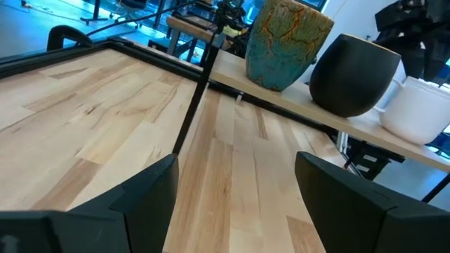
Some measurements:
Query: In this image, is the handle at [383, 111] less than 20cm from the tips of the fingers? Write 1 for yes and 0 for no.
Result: 0
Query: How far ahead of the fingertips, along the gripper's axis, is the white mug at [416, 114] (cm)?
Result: 24.5cm.
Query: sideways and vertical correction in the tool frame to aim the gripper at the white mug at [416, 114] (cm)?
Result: Move the gripper 29.3cm right and 5.8cm down.
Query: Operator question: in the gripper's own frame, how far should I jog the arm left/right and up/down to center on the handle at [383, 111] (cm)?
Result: Move 27.1cm right and 6.4cm down.
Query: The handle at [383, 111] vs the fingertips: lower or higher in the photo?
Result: In the photo, the handle at [383, 111] appears higher than the fingertips.
